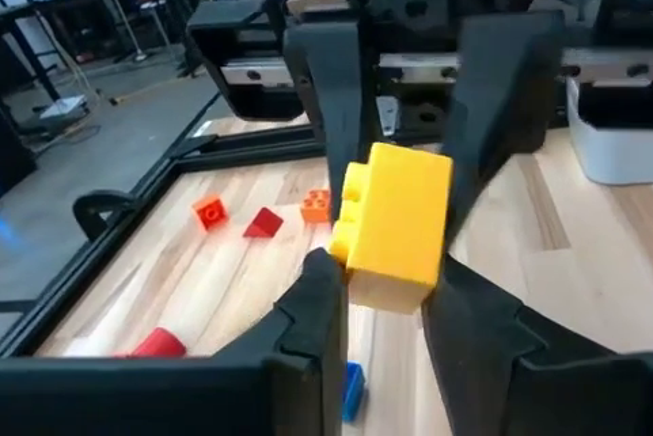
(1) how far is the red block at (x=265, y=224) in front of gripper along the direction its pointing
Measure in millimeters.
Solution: 353
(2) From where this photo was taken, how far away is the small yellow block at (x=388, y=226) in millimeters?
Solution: 95
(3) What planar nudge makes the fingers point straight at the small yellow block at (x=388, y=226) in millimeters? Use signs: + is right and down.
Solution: (0, -17)
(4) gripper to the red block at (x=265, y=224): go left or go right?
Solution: left
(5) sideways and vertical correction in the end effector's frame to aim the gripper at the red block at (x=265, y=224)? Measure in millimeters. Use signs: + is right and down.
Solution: (-95, 142)
